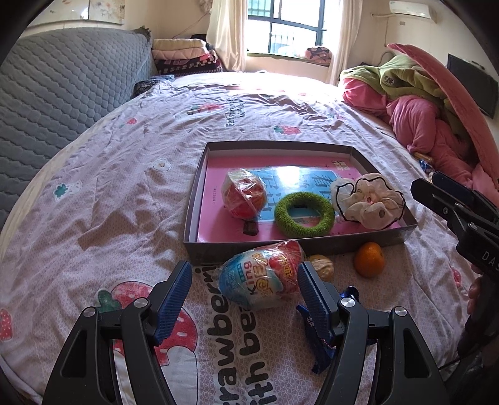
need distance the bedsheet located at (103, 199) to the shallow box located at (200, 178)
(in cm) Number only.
16.5
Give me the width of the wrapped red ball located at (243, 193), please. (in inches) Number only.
2.1
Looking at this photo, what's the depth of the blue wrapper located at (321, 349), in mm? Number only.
122
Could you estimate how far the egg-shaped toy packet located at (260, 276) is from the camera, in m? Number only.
0.137
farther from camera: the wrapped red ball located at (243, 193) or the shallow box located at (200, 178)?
shallow box
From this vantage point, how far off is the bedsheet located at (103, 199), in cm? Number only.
24.5
